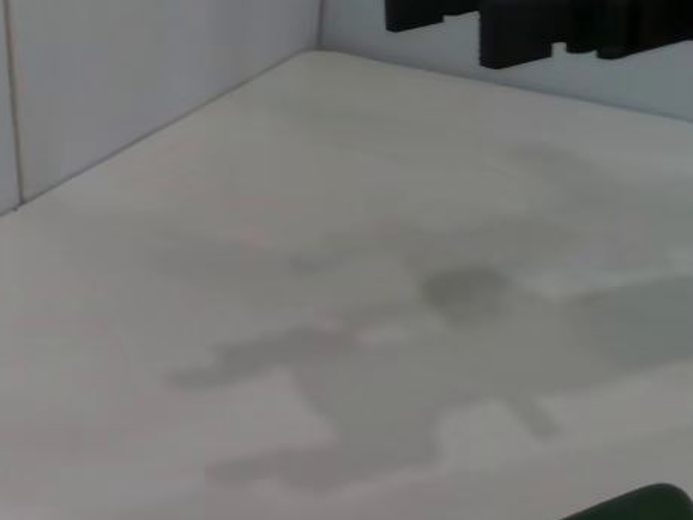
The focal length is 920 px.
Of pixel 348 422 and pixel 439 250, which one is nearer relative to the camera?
pixel 348 422

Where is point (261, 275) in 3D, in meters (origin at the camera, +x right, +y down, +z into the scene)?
(-0.040, 0.007, 0.435)

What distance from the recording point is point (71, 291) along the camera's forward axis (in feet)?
1.323

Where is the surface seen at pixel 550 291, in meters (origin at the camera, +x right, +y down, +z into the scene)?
(0.099, 0.015, 0.453)

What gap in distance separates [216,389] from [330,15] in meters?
0.435

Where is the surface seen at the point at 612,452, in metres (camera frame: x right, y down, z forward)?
(0.099, 0.072, 0.352)

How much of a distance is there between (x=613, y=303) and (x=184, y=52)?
0.287m

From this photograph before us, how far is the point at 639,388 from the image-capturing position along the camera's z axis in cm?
39.1

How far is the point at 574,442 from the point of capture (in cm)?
35.4

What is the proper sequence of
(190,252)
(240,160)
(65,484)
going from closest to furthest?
(65,484) → (190,252) → (240,160)

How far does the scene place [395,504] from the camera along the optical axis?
31.3cm

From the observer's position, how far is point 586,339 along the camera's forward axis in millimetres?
418

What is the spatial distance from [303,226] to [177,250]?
0.072 metres

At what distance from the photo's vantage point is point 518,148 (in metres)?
0.612

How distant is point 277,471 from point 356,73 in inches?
17.39

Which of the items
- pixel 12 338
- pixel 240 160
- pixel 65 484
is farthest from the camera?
pixel 240 160

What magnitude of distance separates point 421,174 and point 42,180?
22.3cm

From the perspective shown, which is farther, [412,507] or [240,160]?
[240,160]

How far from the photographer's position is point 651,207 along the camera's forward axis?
0.553 meters

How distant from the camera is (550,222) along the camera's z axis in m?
0.522

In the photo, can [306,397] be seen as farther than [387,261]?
No

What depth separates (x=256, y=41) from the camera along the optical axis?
63.8 cm

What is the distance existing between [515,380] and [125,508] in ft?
0.558
